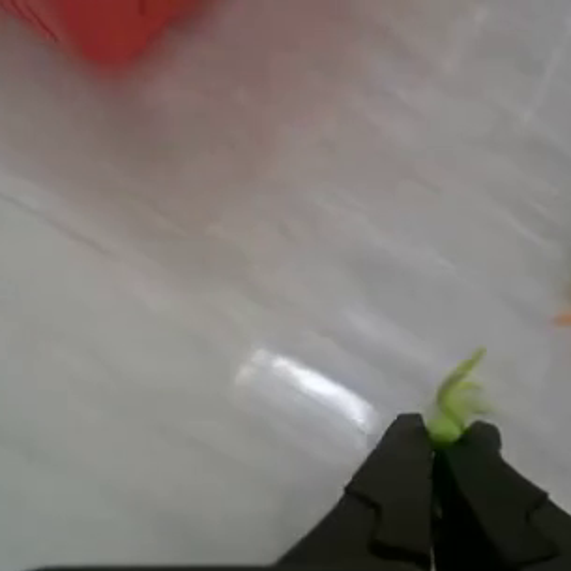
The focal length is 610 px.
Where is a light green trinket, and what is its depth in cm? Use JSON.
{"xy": [459, 397], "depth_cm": 12.4}
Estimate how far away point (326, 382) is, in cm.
12.4
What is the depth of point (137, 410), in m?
0.120
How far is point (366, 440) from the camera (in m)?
0.120
